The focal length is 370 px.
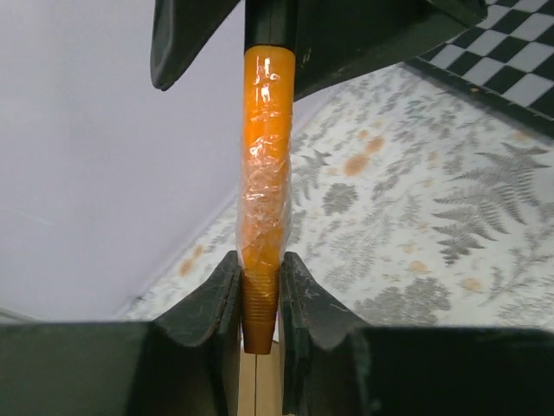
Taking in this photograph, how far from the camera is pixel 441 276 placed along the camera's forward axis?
38.8cm

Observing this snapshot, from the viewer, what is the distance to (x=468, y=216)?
0.403 meters

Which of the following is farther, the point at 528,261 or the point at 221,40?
the point at 221,40

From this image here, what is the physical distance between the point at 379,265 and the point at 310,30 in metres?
0.355

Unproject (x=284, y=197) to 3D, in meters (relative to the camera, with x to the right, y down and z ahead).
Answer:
(0.002, -0.004, 0.124)

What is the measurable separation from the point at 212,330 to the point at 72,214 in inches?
27.70

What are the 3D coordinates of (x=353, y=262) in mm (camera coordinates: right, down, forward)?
(97, 68, 472)

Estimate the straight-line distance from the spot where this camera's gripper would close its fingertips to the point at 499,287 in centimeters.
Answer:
29.4

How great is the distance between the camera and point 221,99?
2.165ft

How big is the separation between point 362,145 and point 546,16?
0.872ft

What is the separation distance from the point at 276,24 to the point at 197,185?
0.636 m

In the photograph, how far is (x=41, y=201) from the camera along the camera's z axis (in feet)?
2.113

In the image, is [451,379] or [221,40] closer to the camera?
[451,379]

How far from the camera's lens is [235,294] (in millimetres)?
100

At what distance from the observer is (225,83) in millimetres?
649

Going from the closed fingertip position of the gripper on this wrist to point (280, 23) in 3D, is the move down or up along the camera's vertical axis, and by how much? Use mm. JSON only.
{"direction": "up", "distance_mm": 77}

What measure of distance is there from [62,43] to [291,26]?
1.841 ft

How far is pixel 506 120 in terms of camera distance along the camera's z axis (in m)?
0.432

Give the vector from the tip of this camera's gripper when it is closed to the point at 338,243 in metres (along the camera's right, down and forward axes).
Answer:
(0.088, 0.027, 0.355)

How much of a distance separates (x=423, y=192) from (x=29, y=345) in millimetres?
470

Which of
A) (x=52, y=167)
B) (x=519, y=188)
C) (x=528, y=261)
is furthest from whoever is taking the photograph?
(x=52, y=167)

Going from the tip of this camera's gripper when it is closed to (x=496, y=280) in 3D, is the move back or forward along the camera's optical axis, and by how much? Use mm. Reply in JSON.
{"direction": "forward", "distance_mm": 202}

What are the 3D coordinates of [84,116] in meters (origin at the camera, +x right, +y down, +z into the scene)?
(-0.313, -0.148, 0.598)

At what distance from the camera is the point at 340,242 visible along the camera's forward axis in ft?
1.651

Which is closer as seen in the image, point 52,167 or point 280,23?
point 280,23

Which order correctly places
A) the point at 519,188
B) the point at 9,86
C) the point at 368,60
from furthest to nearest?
the point at 9,86 → the point at 519,188 → the point at 368,60

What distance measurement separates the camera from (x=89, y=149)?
2.056 ft
